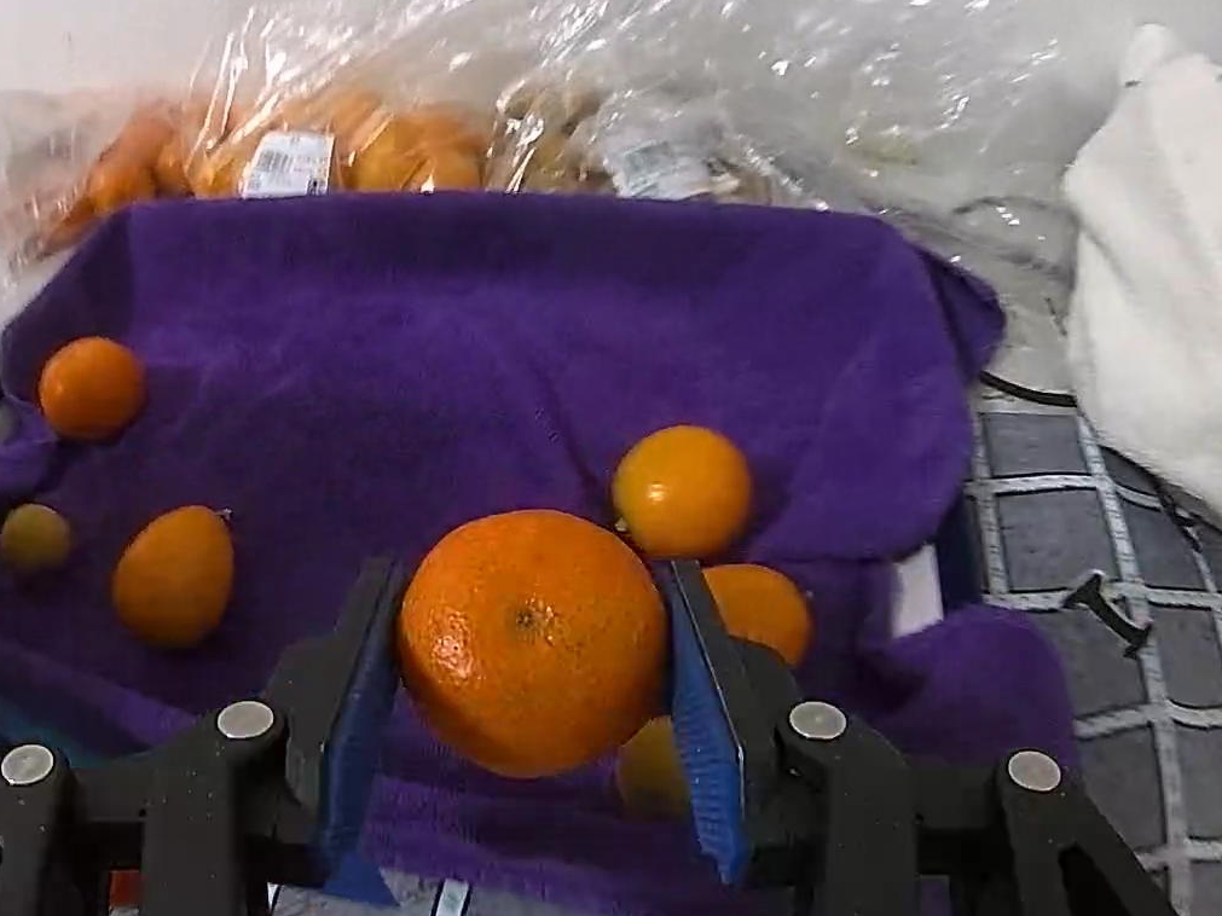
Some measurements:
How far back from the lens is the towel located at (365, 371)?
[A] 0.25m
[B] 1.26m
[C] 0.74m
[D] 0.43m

[A] 0.25m

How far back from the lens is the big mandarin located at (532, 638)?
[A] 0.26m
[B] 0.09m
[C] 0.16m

[B] 0.09m

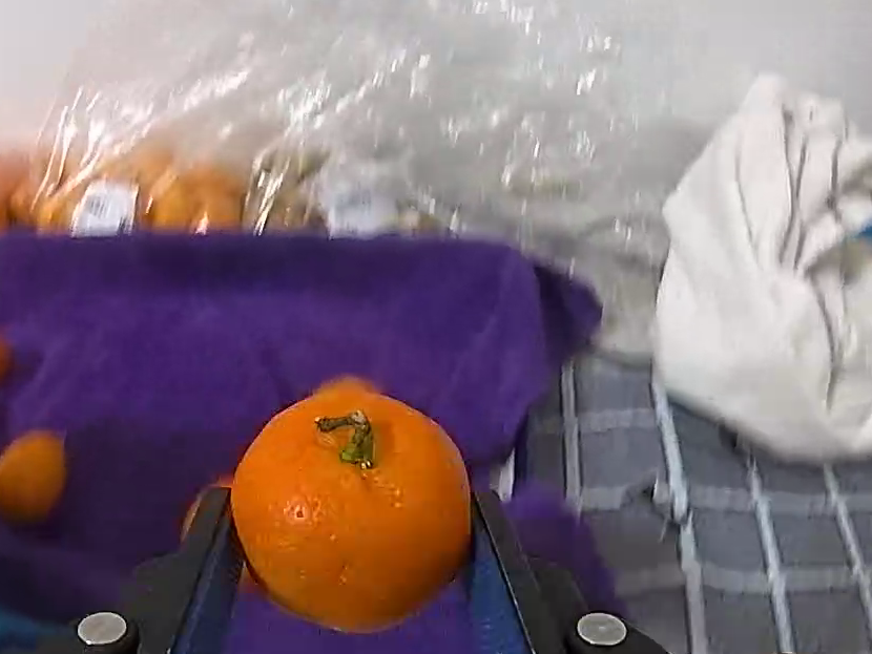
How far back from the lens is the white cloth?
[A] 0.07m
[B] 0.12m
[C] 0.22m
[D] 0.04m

[C] 0.22m

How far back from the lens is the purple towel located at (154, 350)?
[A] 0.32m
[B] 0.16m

[A] 0.32m

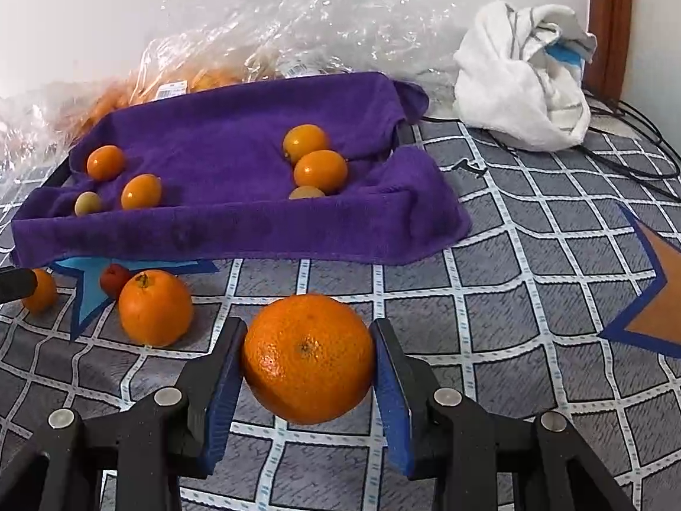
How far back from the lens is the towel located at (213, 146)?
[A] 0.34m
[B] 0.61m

[A] 0.34m

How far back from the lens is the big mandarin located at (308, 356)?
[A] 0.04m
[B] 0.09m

[B] 0.09m

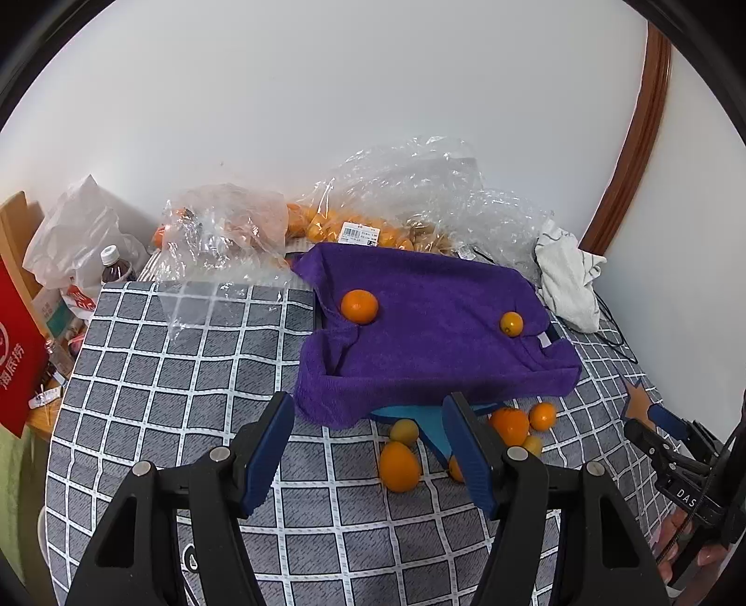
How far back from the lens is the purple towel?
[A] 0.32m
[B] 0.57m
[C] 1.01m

[A] 0.32m

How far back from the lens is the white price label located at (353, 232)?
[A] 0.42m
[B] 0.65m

[A] 0.42m

